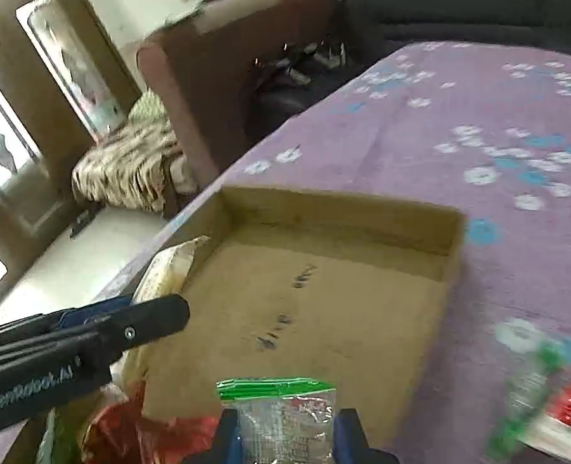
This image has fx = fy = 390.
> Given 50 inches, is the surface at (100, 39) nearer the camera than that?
No.
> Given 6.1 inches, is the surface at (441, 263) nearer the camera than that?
No.
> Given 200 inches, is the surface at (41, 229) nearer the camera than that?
Yes.
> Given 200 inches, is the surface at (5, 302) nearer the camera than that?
Yes.
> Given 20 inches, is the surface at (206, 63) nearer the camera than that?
No.
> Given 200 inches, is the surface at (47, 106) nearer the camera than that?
Yes.
